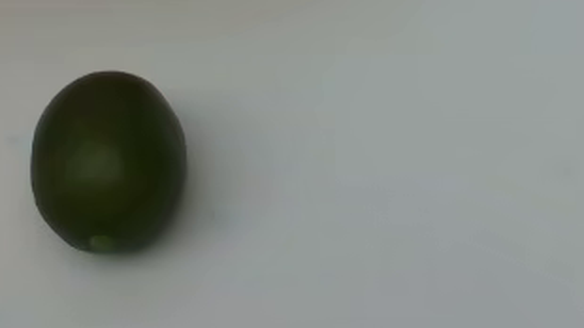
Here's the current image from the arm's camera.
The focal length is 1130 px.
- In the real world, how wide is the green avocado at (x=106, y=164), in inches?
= 2.2
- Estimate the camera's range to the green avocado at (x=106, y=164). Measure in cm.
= 40.9
